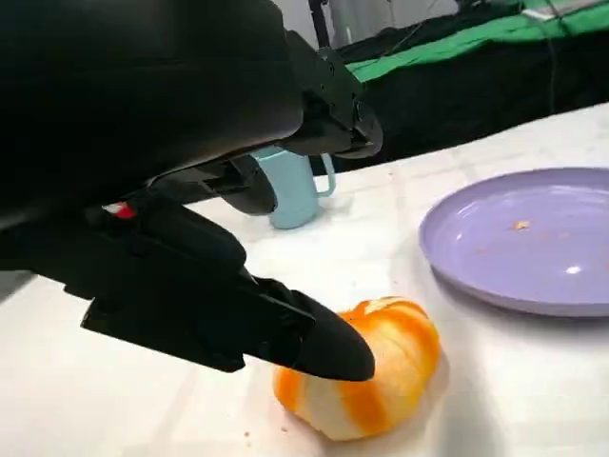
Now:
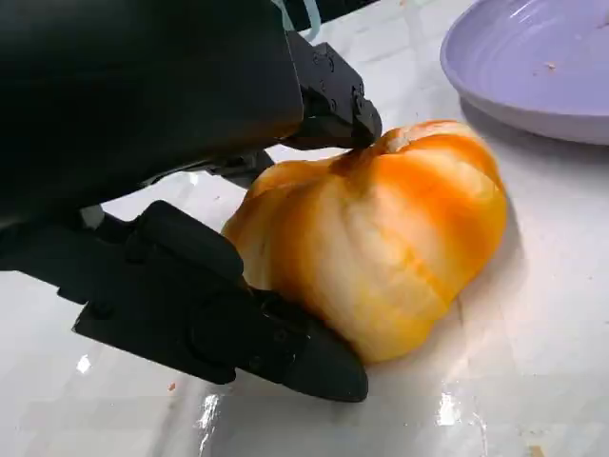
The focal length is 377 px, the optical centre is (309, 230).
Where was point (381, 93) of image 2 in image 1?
[377, 246]
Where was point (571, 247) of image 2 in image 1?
[482, 358]
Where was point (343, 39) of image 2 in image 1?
[347, 195]
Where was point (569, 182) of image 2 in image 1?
[484, 323]
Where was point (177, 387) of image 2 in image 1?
[253, 429]
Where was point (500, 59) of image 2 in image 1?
[451, 240]
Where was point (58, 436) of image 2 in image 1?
out of view
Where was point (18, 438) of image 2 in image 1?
out of view
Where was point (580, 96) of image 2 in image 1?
[493, 273]
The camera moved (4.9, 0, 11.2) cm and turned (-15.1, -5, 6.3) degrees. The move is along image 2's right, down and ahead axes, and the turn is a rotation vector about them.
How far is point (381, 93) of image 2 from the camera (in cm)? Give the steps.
Match in image 1: (377, 246)
Lens distortion: small
Without the rotation = (377, 246) rotated by (15.1, 5, -6.3) degrees = (410, 135)
Parallax in y = 135 - 93 = 42 px
Pixels from centre = 135 - 230 = -95 px
Depth = (focal length * move down - pixels from centre * move ahead) / parallax = (377 * 0 - (-95) * 11.2) / 42 = (0 - (-1064)) / 42 = 1064 / 42 = 25.3 cm
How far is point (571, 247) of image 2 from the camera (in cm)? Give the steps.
Match in image 1: (482, 358)
Lens distortion: small
Without the rotation = (482, 358) rotated by (15.1, 5, -6.3) degrees = (522, 236)
Parallax in x = 522 - 571 = -49 px
Pixels from centre = 522 - 309 = 213 px
Depth = (focal length * move right - pixels from centre * move ahead) / parallax = (377 * 4.9 - 213 * 11.2) / (-49) = (1847.3 - 2385.6) / (-49) = -538.3 / (-49) = 11.0 cm
